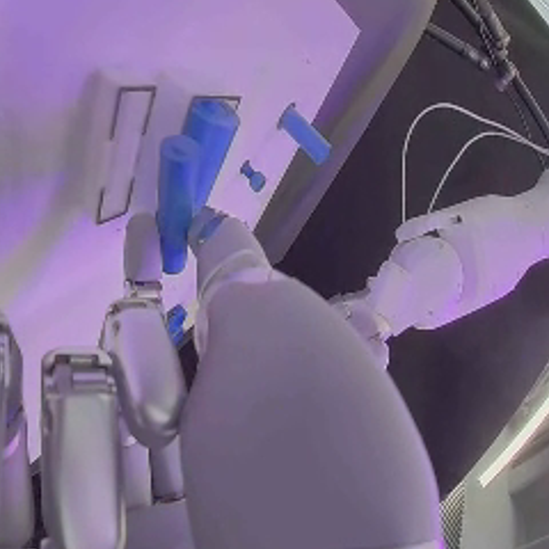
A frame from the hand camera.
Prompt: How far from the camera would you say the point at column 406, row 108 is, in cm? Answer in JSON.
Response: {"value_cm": 67.0}

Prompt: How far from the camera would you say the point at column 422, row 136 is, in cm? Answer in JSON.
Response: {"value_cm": 67.6}

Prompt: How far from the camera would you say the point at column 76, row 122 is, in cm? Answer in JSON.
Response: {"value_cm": 9.7}

